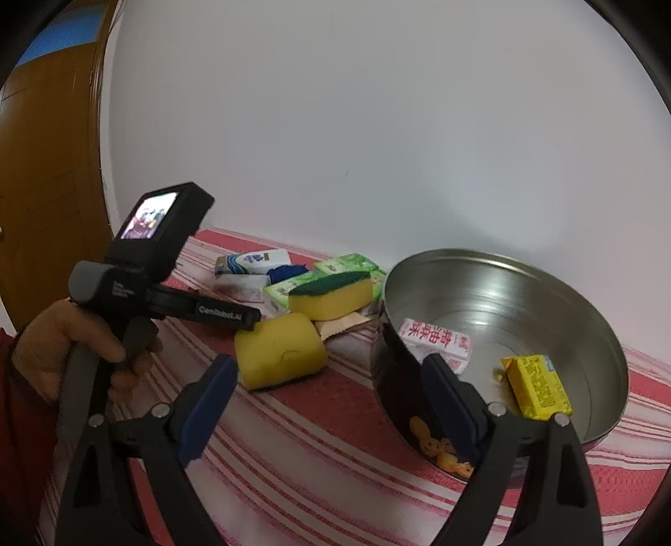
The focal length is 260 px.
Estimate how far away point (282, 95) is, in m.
0.32
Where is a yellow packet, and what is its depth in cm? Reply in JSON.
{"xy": [537, 385], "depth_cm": 15.3}
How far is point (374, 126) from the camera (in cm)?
29.3
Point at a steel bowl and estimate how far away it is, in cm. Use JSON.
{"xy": [511, 308], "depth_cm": 26.6}
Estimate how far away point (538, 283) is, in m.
0.25
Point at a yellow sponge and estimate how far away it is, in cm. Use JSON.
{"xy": [283, 349], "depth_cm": 19.3}
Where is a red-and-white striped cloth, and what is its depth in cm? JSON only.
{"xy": [306, 461], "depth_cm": 14.8}
